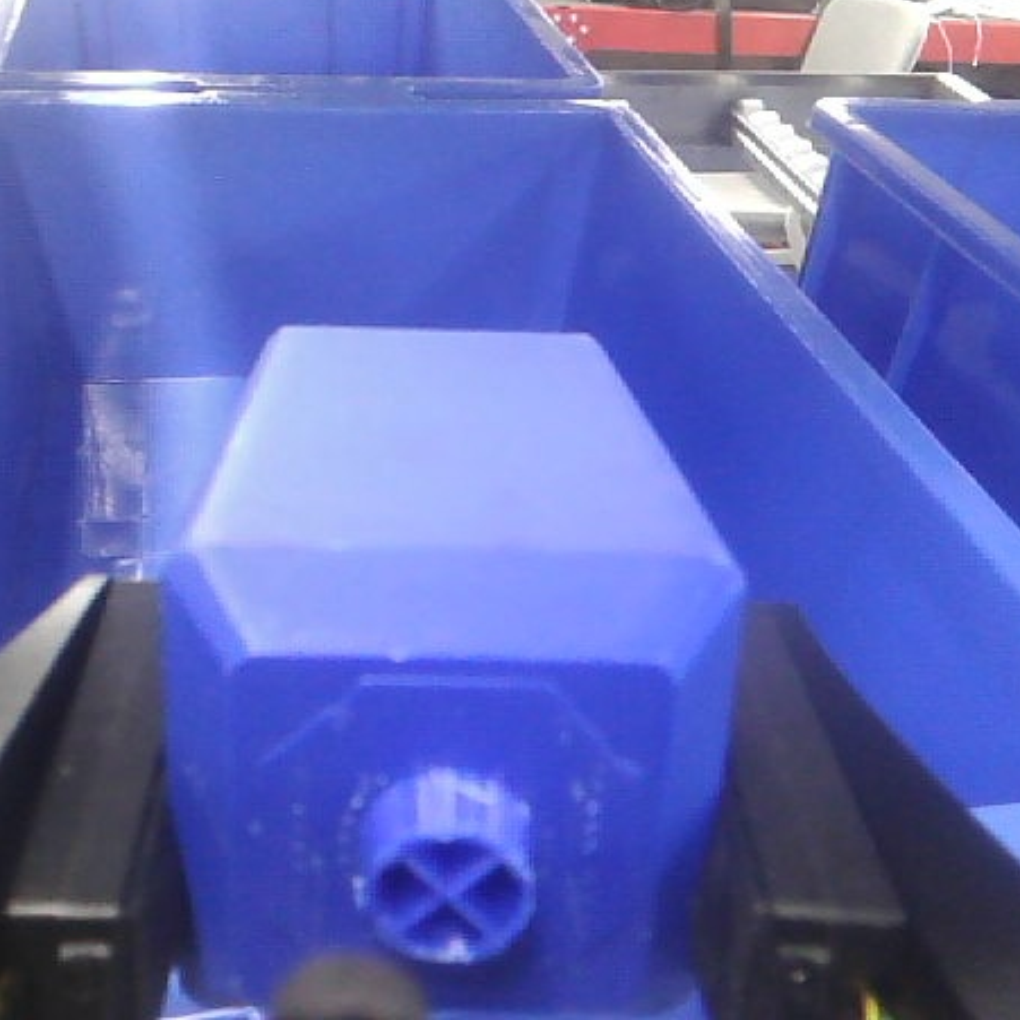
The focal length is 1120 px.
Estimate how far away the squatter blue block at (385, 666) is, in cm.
8.0
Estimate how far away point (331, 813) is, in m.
0.08
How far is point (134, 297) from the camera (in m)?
0.62
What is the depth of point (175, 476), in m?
0.58
